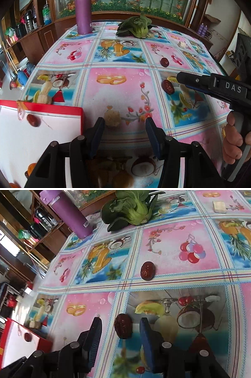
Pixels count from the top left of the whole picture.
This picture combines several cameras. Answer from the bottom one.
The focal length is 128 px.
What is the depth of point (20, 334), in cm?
25.5
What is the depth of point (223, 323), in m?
0.09
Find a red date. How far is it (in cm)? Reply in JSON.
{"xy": [123, 329], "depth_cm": 13.7}
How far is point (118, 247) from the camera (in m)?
0.25
